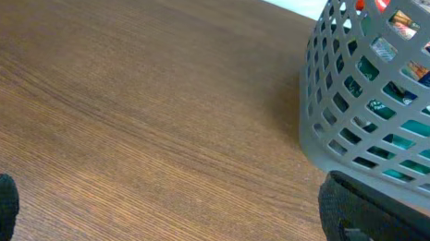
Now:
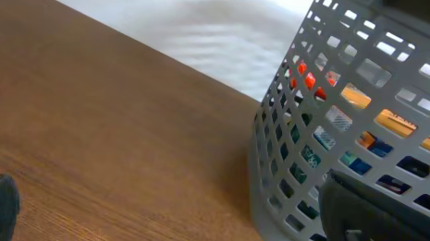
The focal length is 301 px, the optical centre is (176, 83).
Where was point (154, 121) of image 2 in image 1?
[204, 55]
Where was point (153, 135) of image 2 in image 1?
[202, 69]
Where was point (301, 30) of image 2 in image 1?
out of view
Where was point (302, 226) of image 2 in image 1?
[345, 150]
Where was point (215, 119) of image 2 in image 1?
[266, 46]
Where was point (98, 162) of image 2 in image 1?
[153, 98]
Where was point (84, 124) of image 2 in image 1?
[138, 64]
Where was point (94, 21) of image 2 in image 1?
out of view
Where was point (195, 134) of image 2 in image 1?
[245, 64]
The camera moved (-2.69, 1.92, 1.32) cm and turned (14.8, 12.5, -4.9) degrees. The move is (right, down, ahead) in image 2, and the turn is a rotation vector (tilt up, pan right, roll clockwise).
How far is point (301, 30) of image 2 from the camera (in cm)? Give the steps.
In image 1: out of view, so can't triangulate
Estimated depth: about 39.4 cm
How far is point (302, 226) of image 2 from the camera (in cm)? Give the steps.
In image 1: (345, 150)
Lens distortion: small
With the camera's turn undone = (345, 150) rotated by (-14.8, -12.5, 4.9) degrees = (269, 240)
Disparity in x = 269 - 302 = -33 px
Pixels from centre = 269 - 176 = 93 px
Depth = (focal length * move right - pixels from centre * move ahead) / disparity = (301 * (-2.69) - 93 * 1.32) / (-33) = (-809.69 - 122.76) / (-33) = -932.45 / (-33) = 28.3 cm
